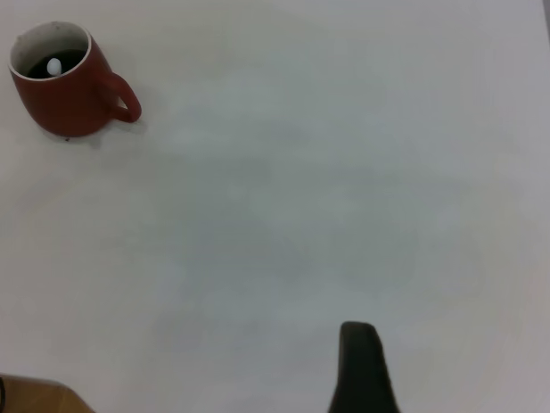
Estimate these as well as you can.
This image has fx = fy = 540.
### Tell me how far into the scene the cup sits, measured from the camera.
About 0.520 meters

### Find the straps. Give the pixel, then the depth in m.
No straps visible

